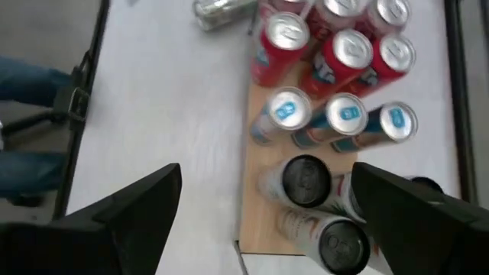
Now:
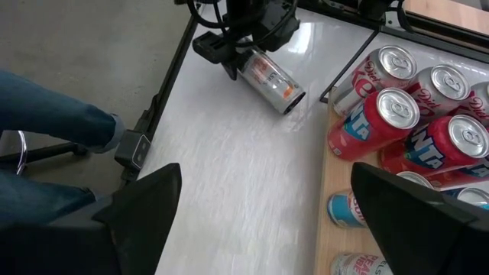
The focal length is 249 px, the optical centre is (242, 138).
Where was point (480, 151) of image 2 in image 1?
[362, 62]
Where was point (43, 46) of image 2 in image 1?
out of view
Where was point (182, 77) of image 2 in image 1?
[111, 29]
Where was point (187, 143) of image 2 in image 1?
[125, 91]
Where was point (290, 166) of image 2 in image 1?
[224, 100]
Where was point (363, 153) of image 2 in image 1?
[276, 78]
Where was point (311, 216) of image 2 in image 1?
[245, 141]
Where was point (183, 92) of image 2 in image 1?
[115, 44]
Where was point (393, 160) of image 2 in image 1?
[306, 82]
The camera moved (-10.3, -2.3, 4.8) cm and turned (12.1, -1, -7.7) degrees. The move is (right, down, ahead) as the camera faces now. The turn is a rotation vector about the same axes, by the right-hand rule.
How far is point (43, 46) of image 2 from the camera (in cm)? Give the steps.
Match in image 1: out of view, so can't triangulate
Estimated depth ≈ 127.2 cm
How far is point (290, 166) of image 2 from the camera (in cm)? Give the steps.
Match in image 1: (224, 100)
Lens distortion: small
Without the rotation = (224, 100) rotated by (-12.1, 1, 7.7) degrees = (230, 151)
Disparity in x = 230 - 290 = -60 px
Pixels from centre = 230 - 242 = -12 px
Depth = (focal length · move right - pixels from centre · move ahead) / disparity = (249 · (-10.3) - (-12) · 4.8) / (-60) = (-2564.7 - (-57.6)) / (-60) = -2507.1 / (-60) = 41.8 cm
